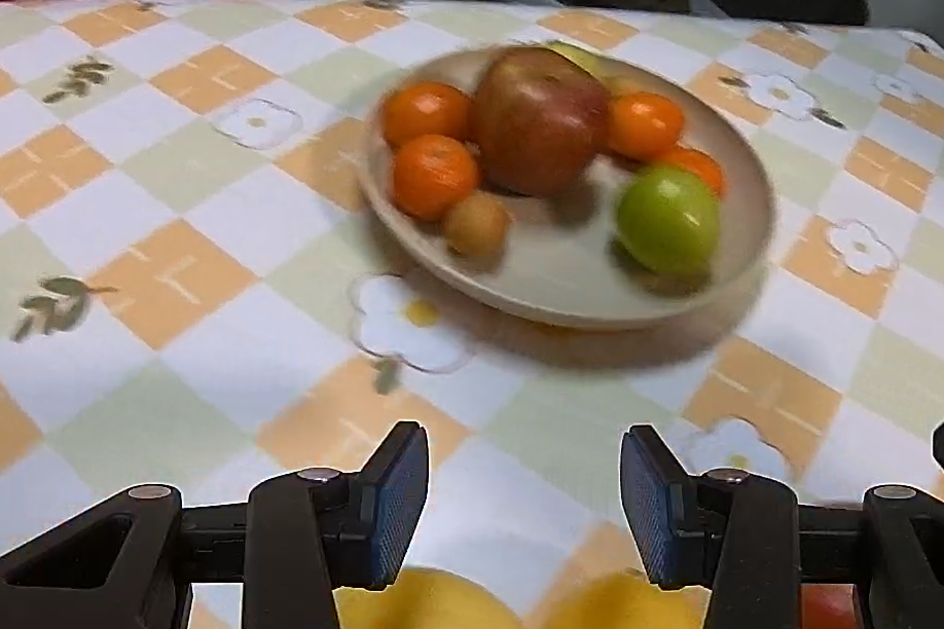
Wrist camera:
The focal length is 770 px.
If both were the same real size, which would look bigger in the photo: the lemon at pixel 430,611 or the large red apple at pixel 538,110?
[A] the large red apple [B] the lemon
[B] the lemon
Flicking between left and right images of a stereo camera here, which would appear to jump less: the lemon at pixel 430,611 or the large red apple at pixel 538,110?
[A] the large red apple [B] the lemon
[A] the large red apple
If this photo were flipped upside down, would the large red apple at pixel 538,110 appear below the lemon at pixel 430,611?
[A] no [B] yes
[B] yes
